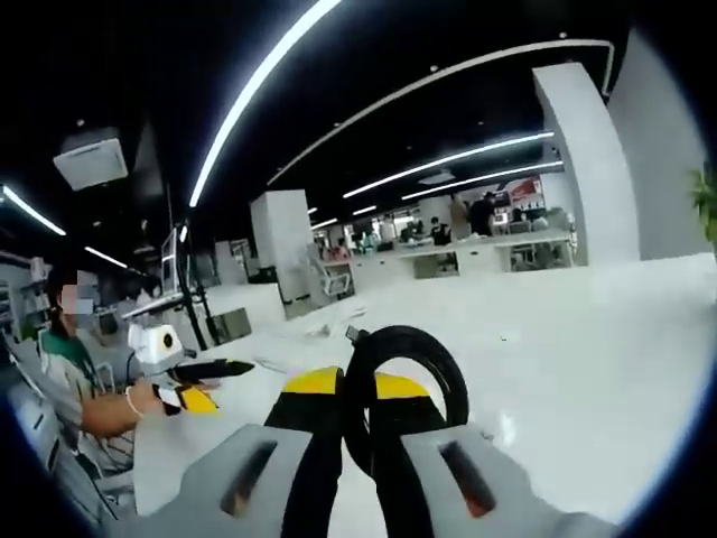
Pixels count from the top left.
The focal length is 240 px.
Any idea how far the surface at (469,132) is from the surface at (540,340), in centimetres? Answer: 426.6 cm
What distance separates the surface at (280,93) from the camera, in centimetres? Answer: 204.8 cm
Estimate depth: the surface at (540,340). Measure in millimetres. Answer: 310 mm
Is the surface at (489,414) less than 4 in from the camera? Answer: no
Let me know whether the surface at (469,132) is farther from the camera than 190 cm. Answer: yes
